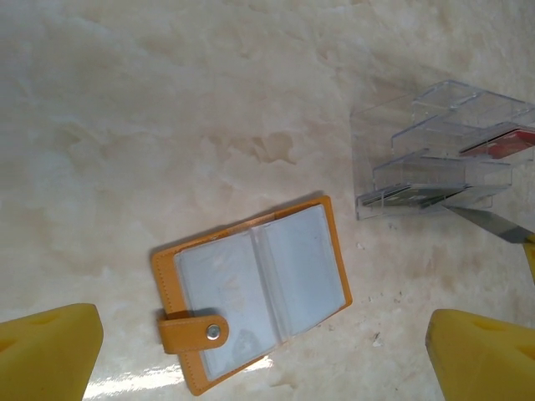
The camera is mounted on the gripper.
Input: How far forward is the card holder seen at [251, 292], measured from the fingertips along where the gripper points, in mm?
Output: Roughly 121 mm ahead of the tips.
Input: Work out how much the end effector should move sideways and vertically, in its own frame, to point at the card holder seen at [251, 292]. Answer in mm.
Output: It's 10 mm left and 95 mm down in the gripper's frame.
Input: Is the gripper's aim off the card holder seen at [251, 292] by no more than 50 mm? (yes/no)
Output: No.
